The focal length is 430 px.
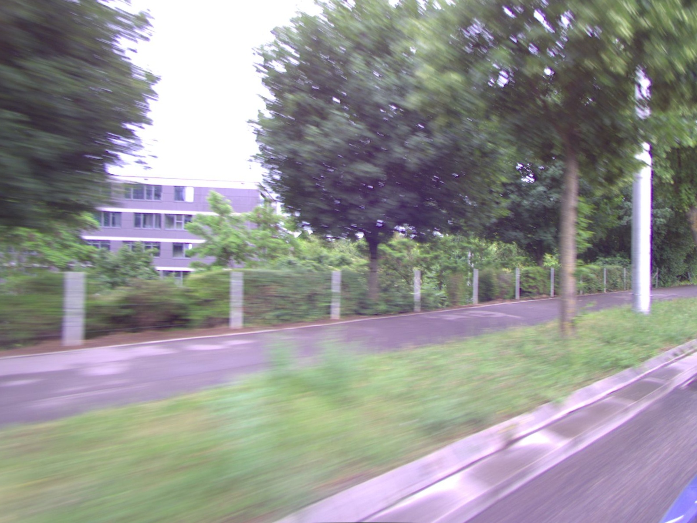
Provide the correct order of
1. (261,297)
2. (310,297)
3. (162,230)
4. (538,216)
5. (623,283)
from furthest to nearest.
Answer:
(162,230) > (623,283) > (538,216) > (310,297) > (261,297)

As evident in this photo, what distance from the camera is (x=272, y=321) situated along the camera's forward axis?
8771 millimetres

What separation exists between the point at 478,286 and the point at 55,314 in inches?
499

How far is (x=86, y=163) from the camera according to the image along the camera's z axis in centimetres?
755

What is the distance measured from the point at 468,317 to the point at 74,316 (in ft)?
25.4

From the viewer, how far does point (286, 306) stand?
915 cm

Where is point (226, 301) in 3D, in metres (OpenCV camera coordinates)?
(-2.30, 0.73, 8.26)

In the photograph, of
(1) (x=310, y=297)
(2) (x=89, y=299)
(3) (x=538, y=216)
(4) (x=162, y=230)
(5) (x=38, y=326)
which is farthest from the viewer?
(4) (x=162, y=230)

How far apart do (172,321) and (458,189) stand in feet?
23.4

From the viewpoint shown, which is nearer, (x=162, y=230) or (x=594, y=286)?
(x=594, y=286)

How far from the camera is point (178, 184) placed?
5780 centimetres

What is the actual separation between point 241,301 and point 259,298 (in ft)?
1.31

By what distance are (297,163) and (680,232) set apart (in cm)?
2418

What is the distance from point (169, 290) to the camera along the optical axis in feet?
26.1

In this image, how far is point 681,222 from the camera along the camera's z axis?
2353 cm

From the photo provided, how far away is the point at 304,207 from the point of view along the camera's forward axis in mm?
11320

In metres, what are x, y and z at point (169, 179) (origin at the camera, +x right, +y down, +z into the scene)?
(-23.47, -10.39, 57.74)

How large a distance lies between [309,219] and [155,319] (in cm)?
499

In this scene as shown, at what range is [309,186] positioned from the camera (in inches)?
478

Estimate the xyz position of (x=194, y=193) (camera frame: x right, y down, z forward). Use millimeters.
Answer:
(-20294, -8694, 57907)

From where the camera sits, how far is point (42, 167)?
732 centimetres

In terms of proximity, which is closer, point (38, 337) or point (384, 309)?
point (38, 337)

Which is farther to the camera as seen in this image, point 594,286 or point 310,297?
point 594,286
